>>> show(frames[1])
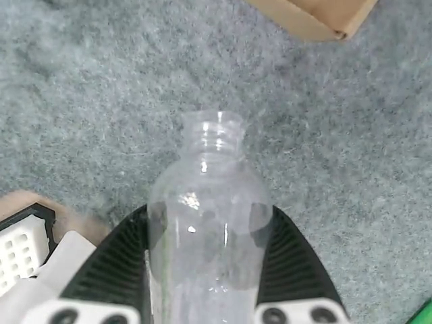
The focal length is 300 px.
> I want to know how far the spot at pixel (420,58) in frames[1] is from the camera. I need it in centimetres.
19.1
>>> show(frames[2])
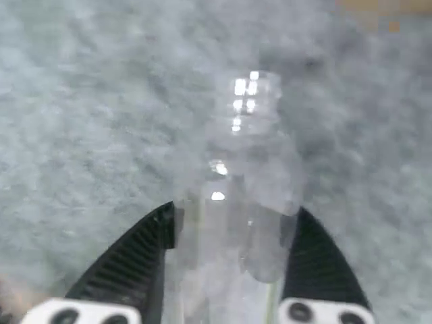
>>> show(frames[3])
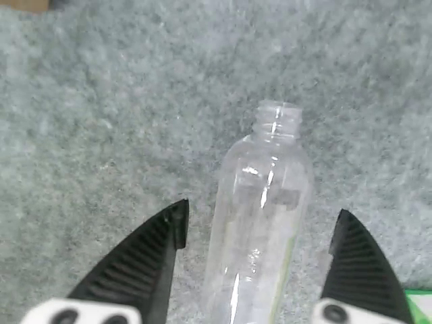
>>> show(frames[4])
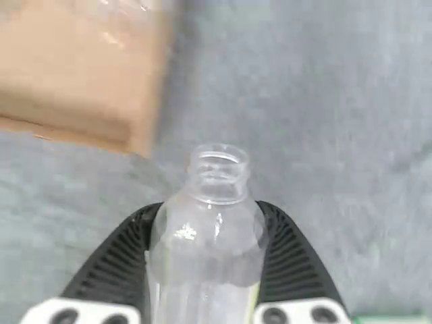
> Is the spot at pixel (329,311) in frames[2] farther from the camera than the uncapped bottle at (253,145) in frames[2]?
no
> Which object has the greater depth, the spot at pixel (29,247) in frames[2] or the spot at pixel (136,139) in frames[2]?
spot at pixel (29,247) in frames[2]
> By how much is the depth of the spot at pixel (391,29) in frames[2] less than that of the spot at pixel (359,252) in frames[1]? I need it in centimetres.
14.1
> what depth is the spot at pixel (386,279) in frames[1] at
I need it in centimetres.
25.3
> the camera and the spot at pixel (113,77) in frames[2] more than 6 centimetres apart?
yes
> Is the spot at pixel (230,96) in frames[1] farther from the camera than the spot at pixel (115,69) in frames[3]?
yes
